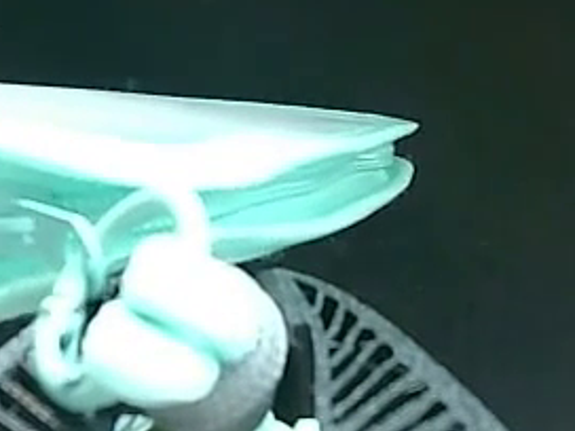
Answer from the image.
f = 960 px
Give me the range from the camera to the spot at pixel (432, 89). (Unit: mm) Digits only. 354
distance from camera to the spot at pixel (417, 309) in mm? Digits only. 319
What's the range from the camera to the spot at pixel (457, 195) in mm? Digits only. 335
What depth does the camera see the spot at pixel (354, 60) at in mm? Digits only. 362
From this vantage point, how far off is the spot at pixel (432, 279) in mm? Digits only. 323
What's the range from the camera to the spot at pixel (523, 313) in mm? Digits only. 318
